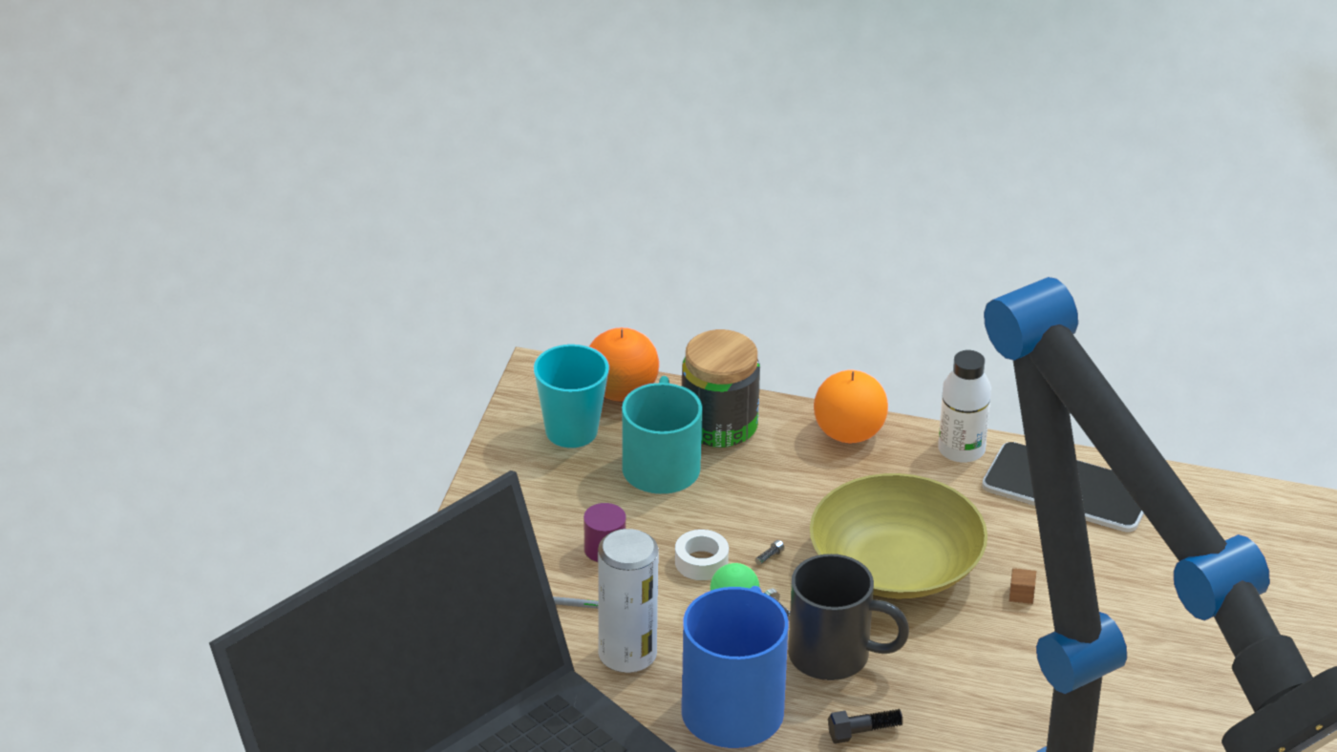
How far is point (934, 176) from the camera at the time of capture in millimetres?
5095

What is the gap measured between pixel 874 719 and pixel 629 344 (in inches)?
20.31

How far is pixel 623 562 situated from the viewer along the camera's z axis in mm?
3010

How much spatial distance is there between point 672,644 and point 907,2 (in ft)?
8.235

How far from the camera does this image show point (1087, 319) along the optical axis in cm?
483.3

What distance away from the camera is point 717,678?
2.972 m

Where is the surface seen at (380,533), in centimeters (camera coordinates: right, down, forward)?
(-37.5, 20.6, 446.4)

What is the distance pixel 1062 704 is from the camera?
2891 millimetres

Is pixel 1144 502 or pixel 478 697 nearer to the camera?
pixel 1144 502

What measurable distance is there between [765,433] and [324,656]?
2.040 ft

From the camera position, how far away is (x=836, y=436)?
3.322m

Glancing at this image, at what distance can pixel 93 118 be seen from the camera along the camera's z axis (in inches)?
203.98

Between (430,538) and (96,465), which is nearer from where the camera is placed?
(430,538)

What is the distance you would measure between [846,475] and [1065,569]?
0.514 m

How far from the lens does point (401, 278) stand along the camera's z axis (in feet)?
16.030

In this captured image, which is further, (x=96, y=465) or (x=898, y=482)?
(x=96, y=465)

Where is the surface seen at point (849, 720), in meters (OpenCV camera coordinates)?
(0.159, 0.303, 3.016)
